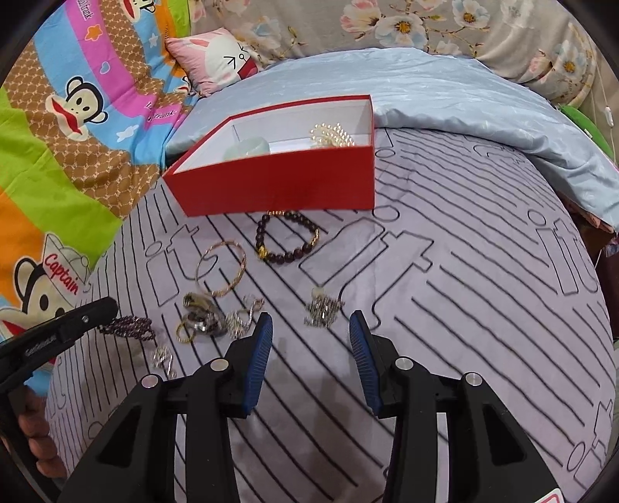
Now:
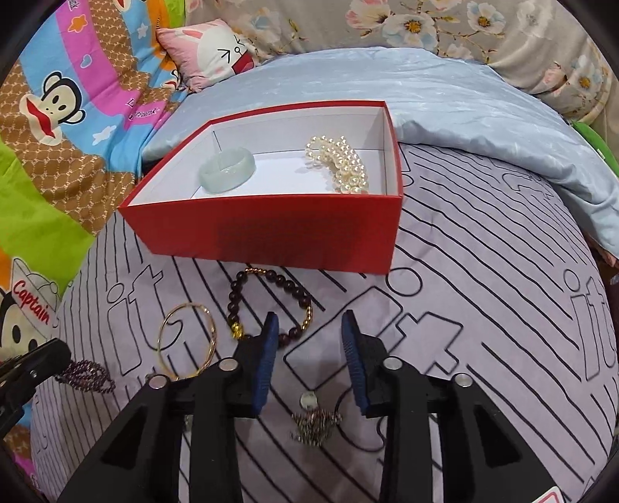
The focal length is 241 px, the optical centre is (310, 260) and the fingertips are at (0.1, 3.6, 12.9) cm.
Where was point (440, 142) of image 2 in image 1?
[418, 125]
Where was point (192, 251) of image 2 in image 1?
[223, 209]
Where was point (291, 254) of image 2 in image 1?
[301, 202]
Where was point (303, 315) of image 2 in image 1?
[312, 236]
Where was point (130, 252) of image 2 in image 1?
[165, 218]
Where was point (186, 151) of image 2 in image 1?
[211, 142]
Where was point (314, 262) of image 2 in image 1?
[319, 206]
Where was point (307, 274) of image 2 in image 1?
[314, 213]
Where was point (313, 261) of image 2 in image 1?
[317, 205]
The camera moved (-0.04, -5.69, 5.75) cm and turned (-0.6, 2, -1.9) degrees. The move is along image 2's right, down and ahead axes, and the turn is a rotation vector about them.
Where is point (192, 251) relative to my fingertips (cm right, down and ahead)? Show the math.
Same point in image 1: (223, 209)
Lens distortion: too large to triangulate
Depth by eye ≈ 18.7 cm
Right of the camera ≈ -10.1 cm
Down from the camera ≈ -0.7 cm
Offset = (right, down, depth) - fingertips = (-10.1, -0.7, 18.7) - (0.1, 3.6, 12.9) = (-10.2, -4.3, 5.8) cm
Between the fingers? no
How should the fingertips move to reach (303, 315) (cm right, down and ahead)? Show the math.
Same point in image 1: (312, 236)
Lens distortion: small
Corrected for the turn = (312, 236) rotated by (0.6, -2, 1.9) degrees = (304, 233)
Disparity in y = 233 - 315 = -82 px
Pixels from centre = 233 - 260 = -27 px
Depth = (focal length * move down - pixels from centre * move ahead) / disparity = (241 * (-5.69) - (-27) * 5.75) / (-82) = (-1371.29 - (-155.25)) / (-82) = -1216.04 / (-82) = 14.8 cm
Right of the camera = (x - centre x) * depth / focal length = (303 - 310) * 14.8 / 241 = -0.4 cm
Down from the camera = (y - centre y) * depth / focal length = (315 - 260) * 14.8 / 241 = 3.4 cm
Offset = (right, down, depth) - fingertips = (-0.4, 3.4, 14.8) - (0.1, 3.6, 12.9) = (-0.5, -0.2, 1.9) cm
Between the fingers? no
